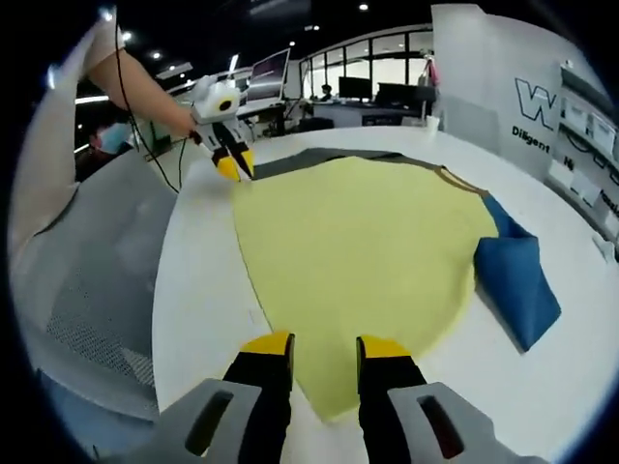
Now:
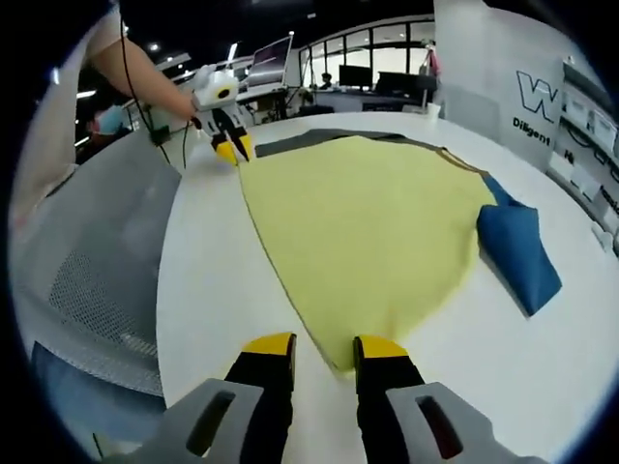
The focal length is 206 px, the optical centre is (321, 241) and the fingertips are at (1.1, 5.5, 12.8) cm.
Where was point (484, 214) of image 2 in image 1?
[482, 246]
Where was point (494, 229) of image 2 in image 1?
[492, 263]
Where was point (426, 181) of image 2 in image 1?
[422, 206]
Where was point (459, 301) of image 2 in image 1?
[452, 341]
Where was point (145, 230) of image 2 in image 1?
[141, 245]
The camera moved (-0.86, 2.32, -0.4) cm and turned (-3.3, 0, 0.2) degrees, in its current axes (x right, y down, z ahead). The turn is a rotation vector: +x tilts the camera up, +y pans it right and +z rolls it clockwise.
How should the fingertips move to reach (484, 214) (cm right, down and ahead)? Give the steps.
Match in image 1: (482, 246)
Lens distortion: too large to triangulate
Estimated depth ≈ 16.3 cm
Right of the camera ≈ 16.9 cm
Down from the camera ≈ -2.9 cm
From the fingertips = (right, down, depth) - fingertips = (16.9, -2.9, 16.3) - (1.1, 5.5, 12.8) = (15.8, -8.4, 3.5) cm
Between the fingers? no
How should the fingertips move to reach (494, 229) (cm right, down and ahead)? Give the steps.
Match in image 1: (492, 263)
Lens distortion: too large to triangulate
Estimated depth ≈ 14.9 cm
Right of the camera ≈ 17.1 cm
Down from the camera ≈ -1.2 cm
From the fingertips = (right, down, depth) - fingertips = (17.1, -1.2, 14.9) - (1.1, 5.5, 12.8) = (16.0, -6.7, 2.1) cm
Between the fingers? no
